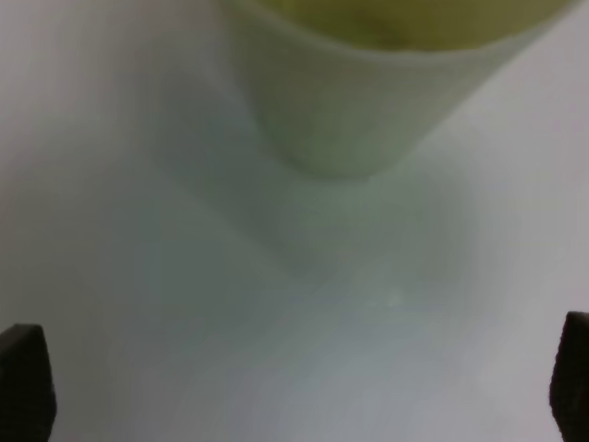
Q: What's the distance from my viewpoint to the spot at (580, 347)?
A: 11.2 centimeters.
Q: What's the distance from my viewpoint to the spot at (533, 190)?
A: 17.3 centimeters.
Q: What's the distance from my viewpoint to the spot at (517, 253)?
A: 16.9 centimeters.
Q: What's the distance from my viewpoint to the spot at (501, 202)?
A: 17.2 centimeters.
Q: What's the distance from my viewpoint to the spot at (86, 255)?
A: 16.6 centimeters.
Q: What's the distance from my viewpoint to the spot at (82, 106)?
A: 17.7 centimeters.
